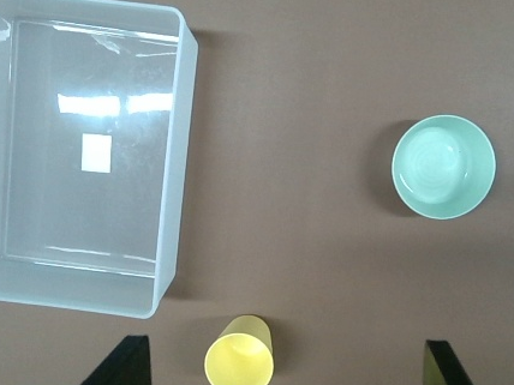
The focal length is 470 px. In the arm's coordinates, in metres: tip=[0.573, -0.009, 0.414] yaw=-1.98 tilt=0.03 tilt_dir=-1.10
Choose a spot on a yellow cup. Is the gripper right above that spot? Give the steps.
Yellow cup: at (239, 359)
Where the gripper would land: (304, 217)
Error right in the picture ≈ -0.084 m
Error up in the picture ≈ -0.174 m
Picture right, in the arm's axes = (cos(yaw), sin(yaw)) = (cos(-1.98), sin(-1.98)) = (-0.398, -0.917)
Picture up, in the arm's axes = (-sin(yaw), cos(yaw)) = (0.917, -0.398)
Move = error right * picture right + error up * picture up = -0.084 * (-0.398, -0.917) + (-0.174) * (0.917, -0.398) = (-0.126, 0.146) m
New position = tip + move = (0.573, -0.009) + (-0.126, 0.146) = (0.447, 0.137) m
Length of the move = sqrt((-0.126)^2 + 0.146^2) = 0.193 m
Lined up (within 0.02 m)? 0.193 >= 0.02, so no
